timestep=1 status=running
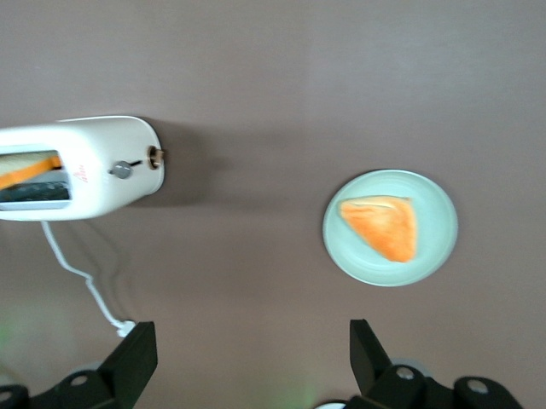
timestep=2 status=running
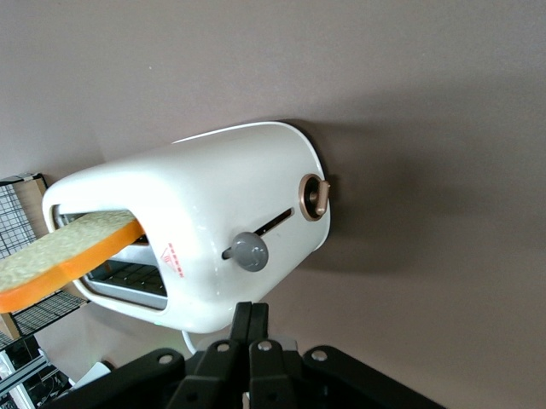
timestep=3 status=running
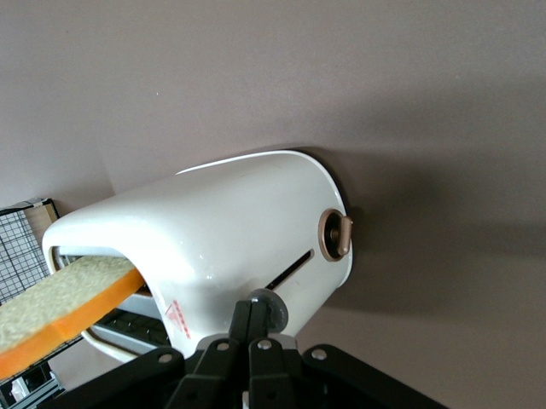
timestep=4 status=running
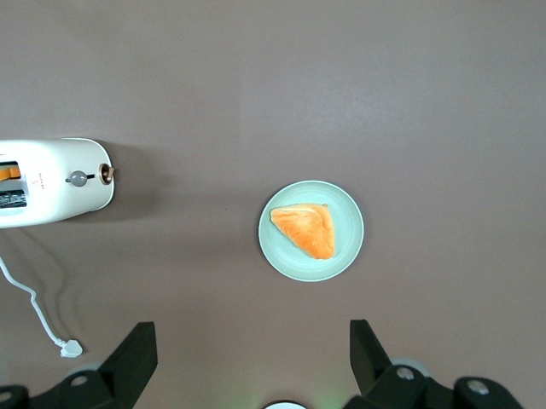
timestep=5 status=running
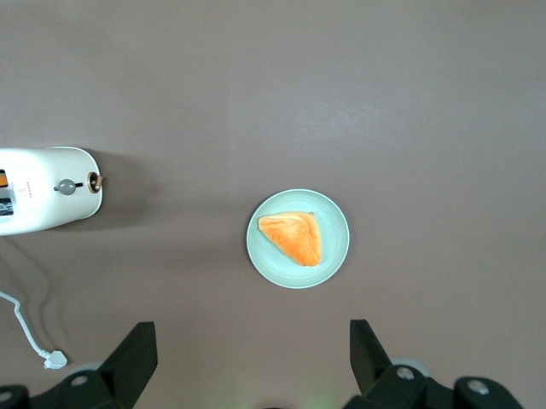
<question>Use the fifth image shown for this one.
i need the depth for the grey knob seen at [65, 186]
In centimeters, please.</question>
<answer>Approx. 49.0 cm</answer>
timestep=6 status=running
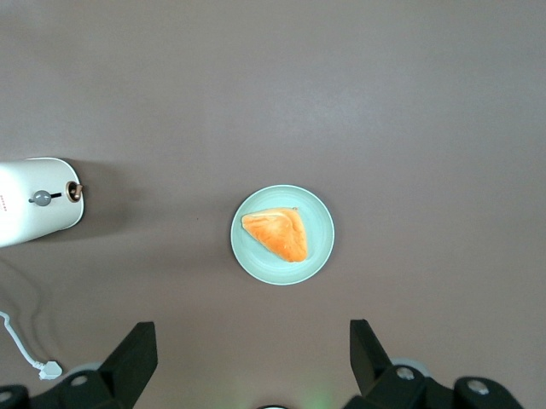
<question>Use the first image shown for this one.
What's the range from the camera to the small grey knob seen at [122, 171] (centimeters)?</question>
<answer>Approx. 42.7 cm</answer>
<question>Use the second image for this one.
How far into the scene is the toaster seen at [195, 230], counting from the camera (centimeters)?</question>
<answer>Approx. 19.0 cm</answer>
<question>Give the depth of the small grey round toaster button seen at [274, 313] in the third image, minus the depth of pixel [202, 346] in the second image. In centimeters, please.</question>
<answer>3.7 cm</answer>
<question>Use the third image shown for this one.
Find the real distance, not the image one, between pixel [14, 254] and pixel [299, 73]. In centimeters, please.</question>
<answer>Approx. 74.8 cm</answer>
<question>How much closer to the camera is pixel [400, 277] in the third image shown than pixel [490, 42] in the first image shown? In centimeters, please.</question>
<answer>16.5 cm</answer>
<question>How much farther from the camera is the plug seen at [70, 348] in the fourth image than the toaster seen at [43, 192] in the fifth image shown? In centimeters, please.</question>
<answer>20.4 cm</answer>
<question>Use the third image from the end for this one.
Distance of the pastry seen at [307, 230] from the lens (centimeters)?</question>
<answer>Approx. 60.9 cm</answer>
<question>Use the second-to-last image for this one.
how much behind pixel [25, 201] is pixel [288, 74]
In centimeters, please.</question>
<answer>Approx. 13.8 cm</answer>
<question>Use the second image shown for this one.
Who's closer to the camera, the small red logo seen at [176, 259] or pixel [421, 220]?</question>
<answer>The small red logo seen at [176, 259]</answer>
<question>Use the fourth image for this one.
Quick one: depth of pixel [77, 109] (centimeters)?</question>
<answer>Approx. 61.1 cm</answer>
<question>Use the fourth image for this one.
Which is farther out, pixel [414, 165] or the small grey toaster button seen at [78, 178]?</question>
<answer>Pixel [414, 165]</answer>
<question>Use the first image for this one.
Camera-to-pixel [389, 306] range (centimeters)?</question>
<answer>Approx. 58.5 cm</answer>
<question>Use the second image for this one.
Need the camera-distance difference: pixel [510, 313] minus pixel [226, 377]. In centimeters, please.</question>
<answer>Approx. 16.4 cm</answer>
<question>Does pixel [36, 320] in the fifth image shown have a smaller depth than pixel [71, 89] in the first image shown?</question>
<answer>Nope</answer>
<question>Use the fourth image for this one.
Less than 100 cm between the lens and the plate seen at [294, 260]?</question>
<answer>Yep</answer>
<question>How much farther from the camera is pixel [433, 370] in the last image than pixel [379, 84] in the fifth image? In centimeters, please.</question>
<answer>9.5 cm</answer>
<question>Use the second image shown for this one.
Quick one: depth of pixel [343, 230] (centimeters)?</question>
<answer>Approx. 31.8 cm</answer>
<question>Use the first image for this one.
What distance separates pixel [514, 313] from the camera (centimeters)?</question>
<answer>Approx. 55.1 cm</answer>
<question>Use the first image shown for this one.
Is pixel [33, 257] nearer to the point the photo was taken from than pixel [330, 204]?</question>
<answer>Nope</answer>
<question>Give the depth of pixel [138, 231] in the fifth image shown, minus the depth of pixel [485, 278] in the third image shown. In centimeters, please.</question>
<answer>41.5 cm</answer>
